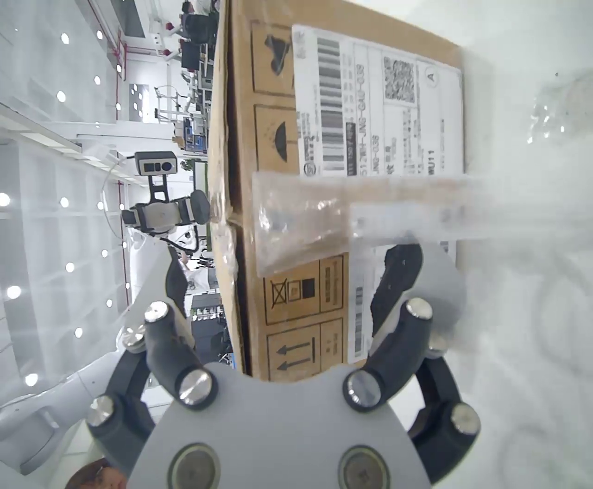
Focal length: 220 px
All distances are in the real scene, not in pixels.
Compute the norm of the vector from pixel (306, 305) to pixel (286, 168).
3.1 in

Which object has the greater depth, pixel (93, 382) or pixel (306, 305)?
pixel (93, 382)

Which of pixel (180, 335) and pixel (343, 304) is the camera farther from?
pixel (343, 304)

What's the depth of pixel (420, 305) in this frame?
2.8 in

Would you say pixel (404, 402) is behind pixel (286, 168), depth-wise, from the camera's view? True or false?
true

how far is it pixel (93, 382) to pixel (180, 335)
23.2 in

